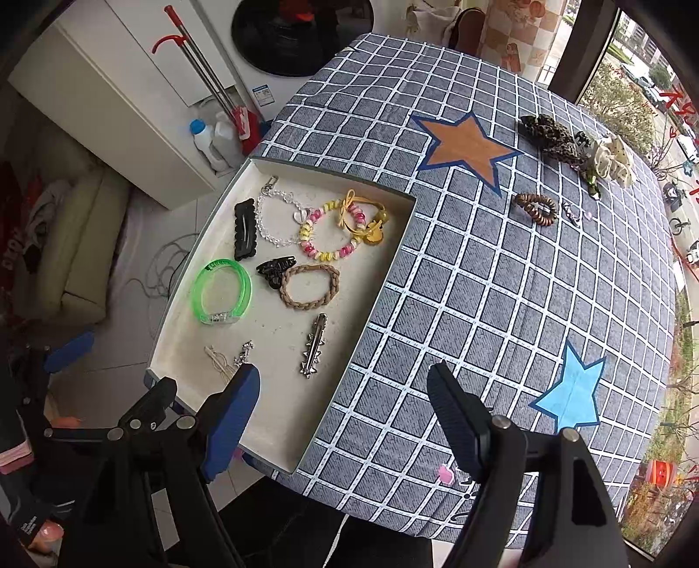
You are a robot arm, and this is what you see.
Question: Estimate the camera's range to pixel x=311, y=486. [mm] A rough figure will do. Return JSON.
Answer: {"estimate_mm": 236}

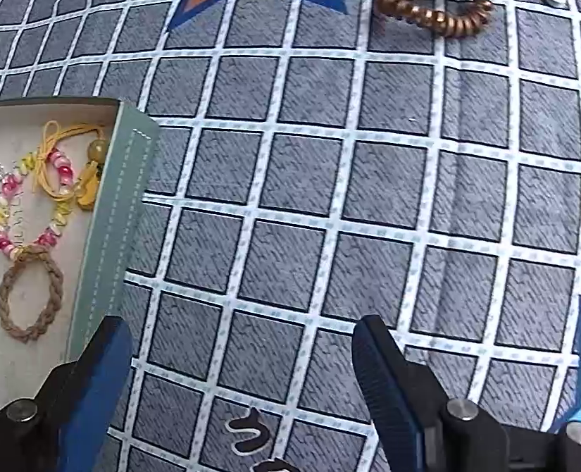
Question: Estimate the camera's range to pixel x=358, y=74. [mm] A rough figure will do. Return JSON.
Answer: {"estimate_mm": 204}

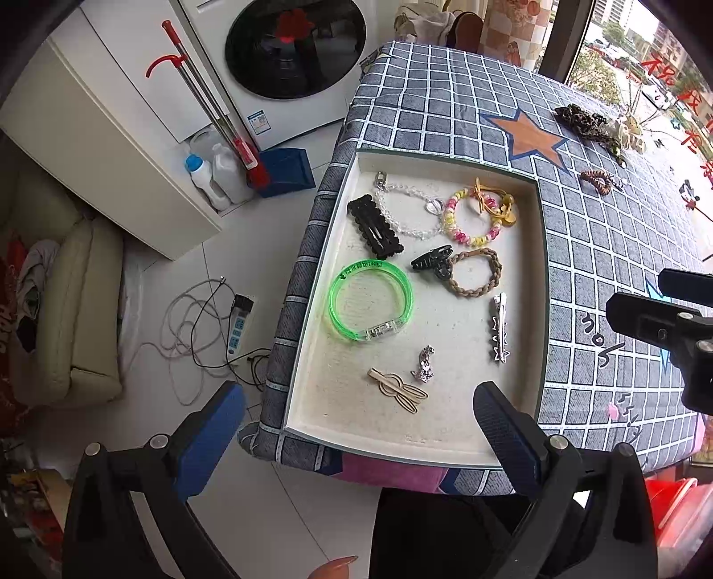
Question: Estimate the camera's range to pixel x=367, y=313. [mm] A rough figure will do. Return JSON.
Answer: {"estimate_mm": 256}

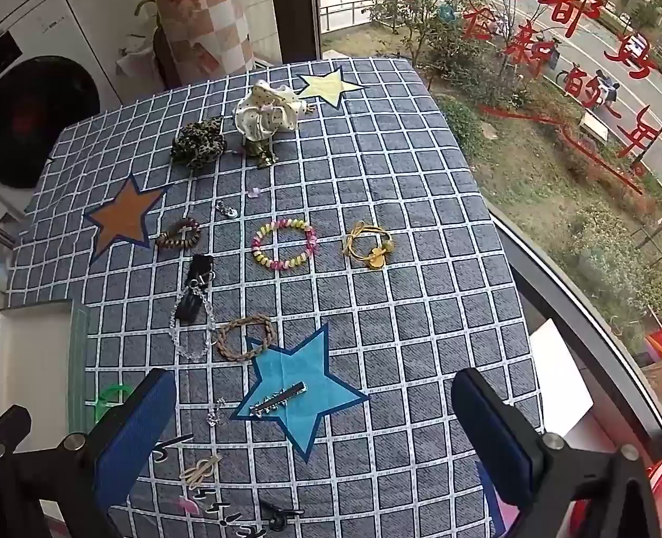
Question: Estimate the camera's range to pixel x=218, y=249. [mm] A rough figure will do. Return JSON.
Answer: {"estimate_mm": 376}

